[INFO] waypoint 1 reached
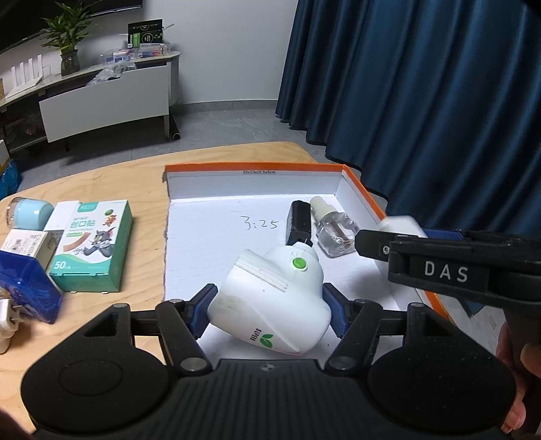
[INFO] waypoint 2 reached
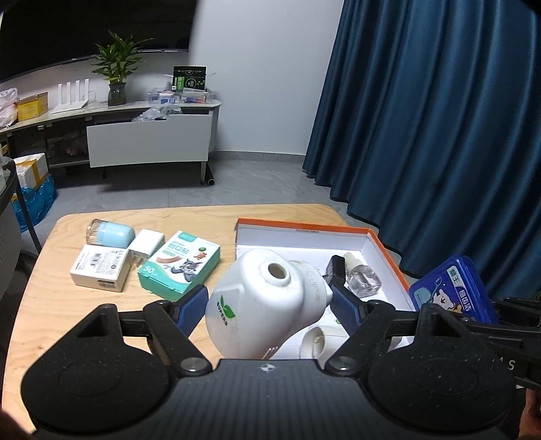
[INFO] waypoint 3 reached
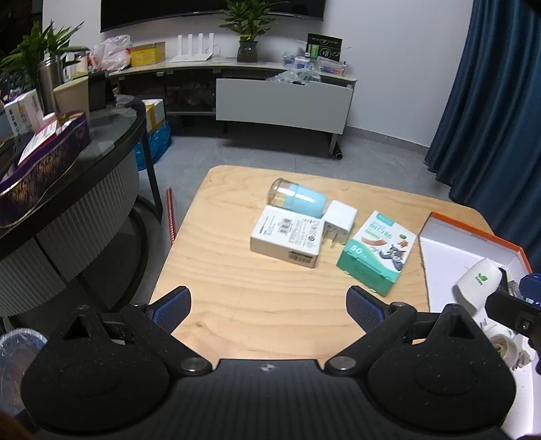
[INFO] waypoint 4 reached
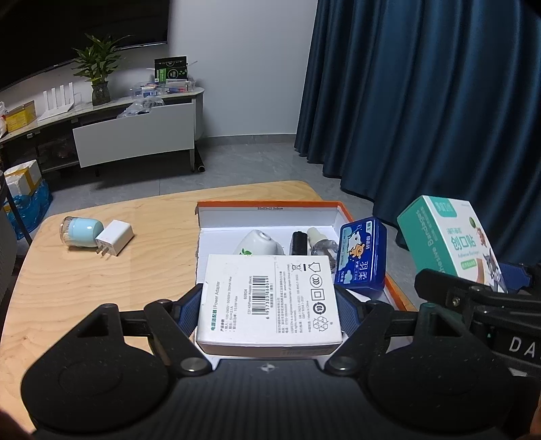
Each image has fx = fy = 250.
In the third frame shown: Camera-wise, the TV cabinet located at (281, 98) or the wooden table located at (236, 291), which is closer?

The wooden table.

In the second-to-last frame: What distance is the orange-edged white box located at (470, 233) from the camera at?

Depth: 0.297 m.

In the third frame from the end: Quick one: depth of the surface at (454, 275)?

Close to 0.149 m.

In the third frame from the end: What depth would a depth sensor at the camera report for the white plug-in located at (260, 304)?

Depth: 0.101 m.

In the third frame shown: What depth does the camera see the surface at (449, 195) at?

1.205 m, roughly.

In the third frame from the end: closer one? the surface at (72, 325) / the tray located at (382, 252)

The nearer one is the surface at (72, 325).

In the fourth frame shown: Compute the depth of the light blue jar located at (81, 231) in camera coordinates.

I'd say 0.299 m.

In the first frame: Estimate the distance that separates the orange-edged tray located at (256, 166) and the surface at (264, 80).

Around 1.541 m, point to point.

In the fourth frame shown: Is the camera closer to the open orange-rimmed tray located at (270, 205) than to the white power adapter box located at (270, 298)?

no

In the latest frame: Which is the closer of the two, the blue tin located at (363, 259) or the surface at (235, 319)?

The surface at (235, 319) is in front.

